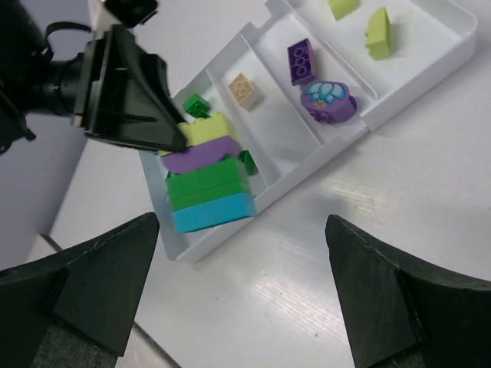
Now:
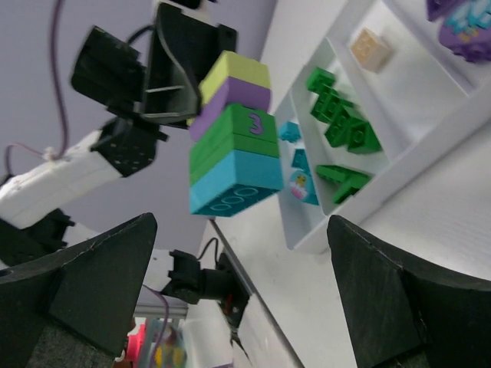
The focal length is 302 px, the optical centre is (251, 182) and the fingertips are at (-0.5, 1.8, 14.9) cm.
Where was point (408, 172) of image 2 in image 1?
[279, 194]
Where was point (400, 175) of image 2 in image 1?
[273, 197]
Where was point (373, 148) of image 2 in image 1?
[248, 171]
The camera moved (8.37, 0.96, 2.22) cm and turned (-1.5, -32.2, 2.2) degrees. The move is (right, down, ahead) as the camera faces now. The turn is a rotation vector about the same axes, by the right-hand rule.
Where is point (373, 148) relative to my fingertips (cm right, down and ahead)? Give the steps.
In image 1: (248, 171)
Lens distortion: small
Corrected for the turn = (248, 171) rotated by (1.5, 32.2, -2.2) degrees = (436, 157)
Disparity in x = 436 - 373 = 63 px
Pixels from centre = 436 - 251 = 185 px
Depth = (focal length × move right - pixels from centre × move ahead) / disparity = (302 × 8.37 - 185 × 2.22) / 63 = (2527.74 - 410.7) / 63 = 2117.04 / 63 = 33.6 cm
Right of the camera = (x - centre x) × depth / focal length = (373 - 251) × 33.6 / 302 = 13.6 cm
Down from the camera = (y - centre y) × depth / focal length = (148 - 182) × 33.6 / 302 = -3.8 cm
From the fingertips = (right, down, depth) - fingertips = (13.6, -3.8, 33.6) - (-0.5, 1.8, 14.9) = (14.1, -5.6, 18.7) cm
If I closed now, would that point be between the fingertips? no
